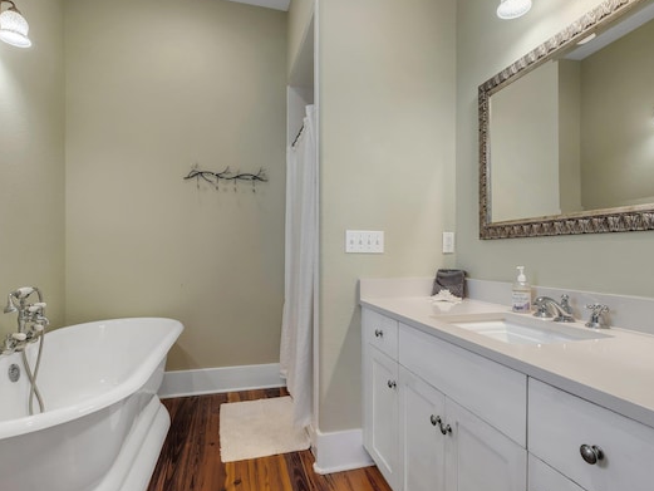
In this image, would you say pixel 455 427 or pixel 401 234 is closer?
pixel 455 427

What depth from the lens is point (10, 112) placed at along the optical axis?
198cm

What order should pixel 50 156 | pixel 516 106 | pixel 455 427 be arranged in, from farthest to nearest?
pixel 50 156 > pixel 516 106 > pixel 455 427

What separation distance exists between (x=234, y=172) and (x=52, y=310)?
1538 mm

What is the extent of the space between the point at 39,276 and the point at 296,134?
1.92m

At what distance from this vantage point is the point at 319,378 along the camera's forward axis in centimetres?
174

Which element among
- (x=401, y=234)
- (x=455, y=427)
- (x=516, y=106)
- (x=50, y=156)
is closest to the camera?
(x=455, y=427)

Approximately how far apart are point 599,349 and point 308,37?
6.92 ft

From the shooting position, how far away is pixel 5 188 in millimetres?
1937

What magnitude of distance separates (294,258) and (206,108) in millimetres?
1407

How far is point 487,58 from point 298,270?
156 centimetres

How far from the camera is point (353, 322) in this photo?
176 cm

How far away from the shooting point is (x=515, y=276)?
58.3 inches

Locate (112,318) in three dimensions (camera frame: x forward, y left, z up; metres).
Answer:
(2.58, 1.56, -0.53)

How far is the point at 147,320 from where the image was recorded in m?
2.43

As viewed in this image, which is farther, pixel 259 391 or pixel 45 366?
pixel 259 391

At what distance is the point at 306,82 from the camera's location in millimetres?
2768

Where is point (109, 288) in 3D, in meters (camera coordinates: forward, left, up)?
(2.58, 1.58, -0.31)

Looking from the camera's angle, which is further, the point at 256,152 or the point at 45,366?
the point at 256,152

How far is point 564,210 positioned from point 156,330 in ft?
8.01

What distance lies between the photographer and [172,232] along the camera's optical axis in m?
2.71

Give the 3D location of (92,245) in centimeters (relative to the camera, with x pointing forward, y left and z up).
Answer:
(257, 169, 0)

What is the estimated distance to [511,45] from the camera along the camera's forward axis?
5.06 feet
